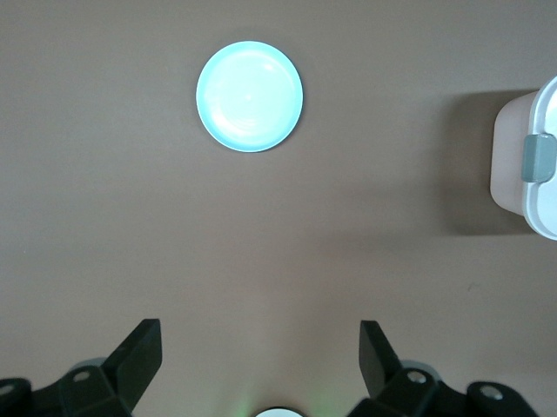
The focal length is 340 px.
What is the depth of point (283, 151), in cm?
61.6
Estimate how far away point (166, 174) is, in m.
0.631
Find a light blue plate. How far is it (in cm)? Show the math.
Location: (250, 95)
Endpoints: (249, 41), (249, 151)
Size in the image = 151 - 41 = 110 px
True size ≈ 18.6 cm
Depth = focal length × true size / size in the image = 340 × 18.6 / 110 = 57.5 cm
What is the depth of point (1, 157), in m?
0.636
